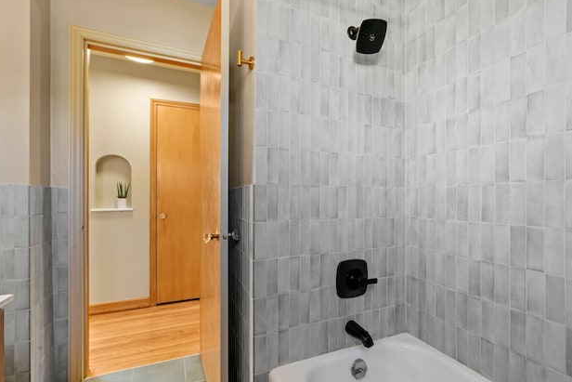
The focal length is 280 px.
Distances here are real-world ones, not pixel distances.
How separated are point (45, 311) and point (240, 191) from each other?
1.44 metres

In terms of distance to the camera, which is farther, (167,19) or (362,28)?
(167,19)

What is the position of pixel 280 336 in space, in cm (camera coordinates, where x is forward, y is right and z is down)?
(119, -2, 62)

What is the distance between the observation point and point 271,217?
1.18 meters

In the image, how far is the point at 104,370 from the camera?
1964 millimetres

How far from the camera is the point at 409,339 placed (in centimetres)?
138

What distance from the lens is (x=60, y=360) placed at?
178 cm

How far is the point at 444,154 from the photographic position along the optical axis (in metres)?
1.26

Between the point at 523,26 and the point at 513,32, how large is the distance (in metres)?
0.03

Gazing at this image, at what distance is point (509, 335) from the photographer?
3.25 feet

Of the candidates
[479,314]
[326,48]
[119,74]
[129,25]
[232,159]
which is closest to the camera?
[479,314]

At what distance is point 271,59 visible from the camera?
1.19 metres

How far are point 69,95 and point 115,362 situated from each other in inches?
75.0

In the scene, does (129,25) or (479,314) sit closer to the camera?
(479,314)

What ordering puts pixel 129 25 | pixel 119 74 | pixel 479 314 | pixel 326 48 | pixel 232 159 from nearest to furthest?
pixel 479 314 < pixel 326 48 < pixel 232 159 < pixel 129 25 < pixel 119 74

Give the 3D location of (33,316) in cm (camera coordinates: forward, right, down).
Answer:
(153, -138, 69)

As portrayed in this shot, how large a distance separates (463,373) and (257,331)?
2.77ft

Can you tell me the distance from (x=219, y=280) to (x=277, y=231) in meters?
0.37

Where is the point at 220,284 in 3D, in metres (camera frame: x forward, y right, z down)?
(1.27, -0.30, 0.43)

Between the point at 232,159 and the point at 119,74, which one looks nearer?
the point at 232,159

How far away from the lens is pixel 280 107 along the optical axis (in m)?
1.20

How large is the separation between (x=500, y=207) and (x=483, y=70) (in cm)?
54

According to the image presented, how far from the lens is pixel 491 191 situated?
1.06 meters
